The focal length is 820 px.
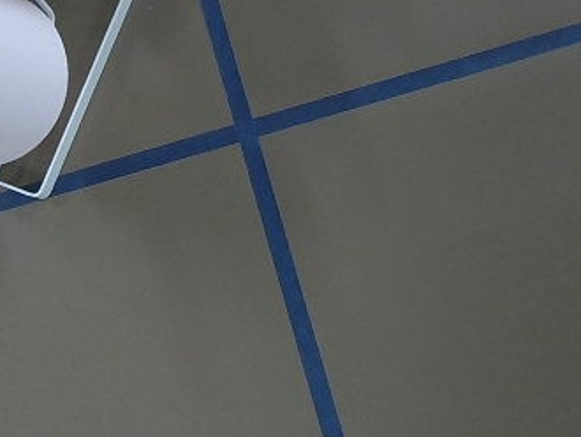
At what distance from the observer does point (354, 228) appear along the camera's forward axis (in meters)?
0.421

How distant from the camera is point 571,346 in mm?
415

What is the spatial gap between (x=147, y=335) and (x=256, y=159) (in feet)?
0.349

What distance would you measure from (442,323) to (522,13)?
0.164 metres

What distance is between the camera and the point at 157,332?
16.54 inches

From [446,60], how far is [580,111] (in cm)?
7.1

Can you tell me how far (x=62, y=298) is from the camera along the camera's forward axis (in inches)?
16.63

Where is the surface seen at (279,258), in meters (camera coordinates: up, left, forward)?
(-0.020, 0.006, 0.421)

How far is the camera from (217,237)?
1.386ft

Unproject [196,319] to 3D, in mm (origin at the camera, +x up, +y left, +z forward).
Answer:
(-52, 48, 420)

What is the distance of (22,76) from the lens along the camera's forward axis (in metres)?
0.309

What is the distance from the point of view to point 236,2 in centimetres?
43.0

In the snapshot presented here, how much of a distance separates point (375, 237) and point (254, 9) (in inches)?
5.33

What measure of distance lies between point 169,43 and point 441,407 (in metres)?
0.231

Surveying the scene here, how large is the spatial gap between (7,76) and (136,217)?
0.447 feet

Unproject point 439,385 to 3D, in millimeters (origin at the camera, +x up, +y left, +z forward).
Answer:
(-81, -73, 415)

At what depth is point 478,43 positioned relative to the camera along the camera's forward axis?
1.393 feet

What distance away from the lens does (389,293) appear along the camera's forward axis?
41.8cm
